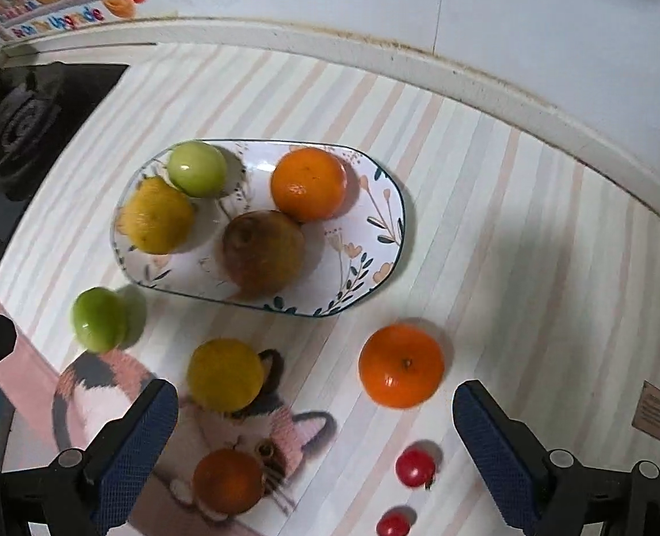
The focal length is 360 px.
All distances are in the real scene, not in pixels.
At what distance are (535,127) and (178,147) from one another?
14.33 inches

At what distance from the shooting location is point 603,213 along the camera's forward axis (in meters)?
0.296

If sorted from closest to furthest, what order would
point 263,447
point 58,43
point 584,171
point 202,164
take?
point 263,447, point 202,164, point 584,171, point 58,43

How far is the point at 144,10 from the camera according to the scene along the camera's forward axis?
1.275 ft

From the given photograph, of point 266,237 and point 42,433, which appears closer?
point 266,237

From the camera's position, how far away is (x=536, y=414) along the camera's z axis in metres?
0.245

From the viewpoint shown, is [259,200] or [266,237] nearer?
[266,237]

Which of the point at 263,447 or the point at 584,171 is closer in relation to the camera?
the point at 263,447

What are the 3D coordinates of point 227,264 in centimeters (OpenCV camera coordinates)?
(-7.4, -0.3, 25.0)

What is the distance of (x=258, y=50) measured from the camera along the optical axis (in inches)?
15.78

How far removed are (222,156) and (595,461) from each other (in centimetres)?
44.4

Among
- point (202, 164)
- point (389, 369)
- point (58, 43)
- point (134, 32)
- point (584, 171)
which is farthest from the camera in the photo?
point (58, 43)

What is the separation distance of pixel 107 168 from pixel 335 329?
335 mm

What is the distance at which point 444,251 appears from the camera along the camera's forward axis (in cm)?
29.7

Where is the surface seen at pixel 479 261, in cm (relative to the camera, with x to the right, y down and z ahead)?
(13.0, -0.7, 29.1)

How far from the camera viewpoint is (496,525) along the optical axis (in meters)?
0.216

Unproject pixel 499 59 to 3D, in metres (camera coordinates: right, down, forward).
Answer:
(0.170, -0.209, 0.281)

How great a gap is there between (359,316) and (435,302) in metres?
0.064

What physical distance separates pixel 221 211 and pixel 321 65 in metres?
0.222

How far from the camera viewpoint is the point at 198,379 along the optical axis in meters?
0.231

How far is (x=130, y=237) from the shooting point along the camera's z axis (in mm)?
266

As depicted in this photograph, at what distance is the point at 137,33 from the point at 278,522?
68.7cm

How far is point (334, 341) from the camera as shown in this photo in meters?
0.280
